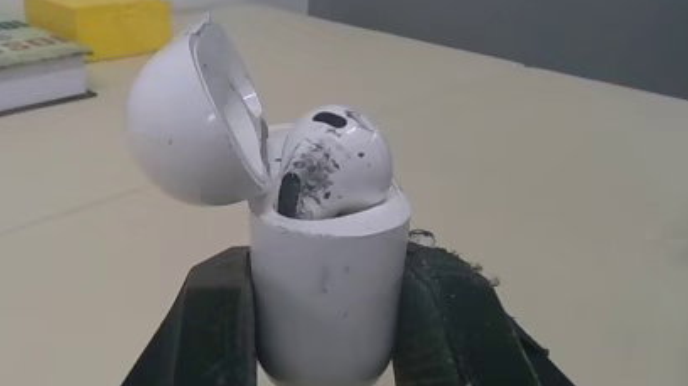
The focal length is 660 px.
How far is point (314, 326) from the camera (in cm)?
7.9
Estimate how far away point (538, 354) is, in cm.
6.8
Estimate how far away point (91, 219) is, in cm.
31.5
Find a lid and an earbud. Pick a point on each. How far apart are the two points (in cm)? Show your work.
Lid: pixel (194, 120), depth ≈ 7.1 cm
Earbud: pixel (338, 157), depth ≈ 7.6 cm
Difference across the image ≈ 1.6 cm
Depth difference = 7.6 − 7.1 = 0.5 cm
Straight-line distance = √(difference across the image² + depth difference²) = √(1.6² + 0.5²) = 1.7 cm
